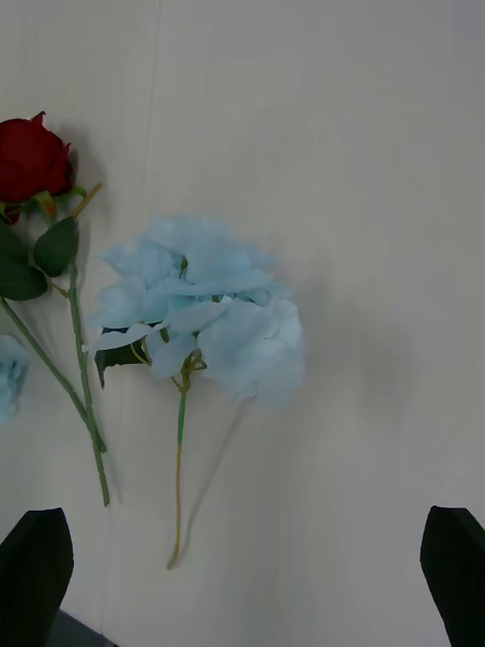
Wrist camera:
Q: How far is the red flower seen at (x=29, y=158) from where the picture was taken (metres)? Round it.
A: roughly 0.29 m
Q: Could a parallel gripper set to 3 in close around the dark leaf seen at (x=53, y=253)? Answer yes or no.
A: yes
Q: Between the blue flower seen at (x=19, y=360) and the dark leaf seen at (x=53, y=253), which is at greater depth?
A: the blue flower
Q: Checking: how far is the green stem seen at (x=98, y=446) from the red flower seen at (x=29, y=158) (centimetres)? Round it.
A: roughly 25 cm
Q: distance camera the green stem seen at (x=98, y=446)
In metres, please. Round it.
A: roughly 0.37 m
